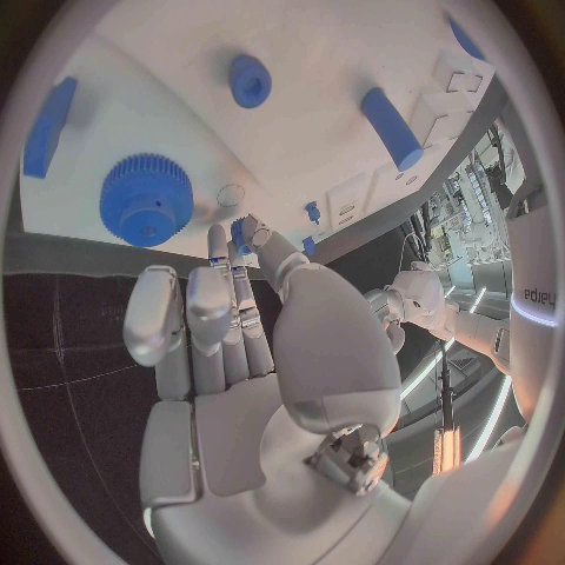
Is the surface at (252, 143) or the surface at (291, 190) the nearer one? Tell me briefly.
Should be the surface at (252, 143).
camera to the blue gear at (146, 199) distance pls
Give it in cm. Tell me briefly.
Its depth is about 6.6 cm.
Which is the far one, the surface at (394, 201) or the surface at (358, 190)? Tell me briefly.
The surface at (394, 201), by depth.
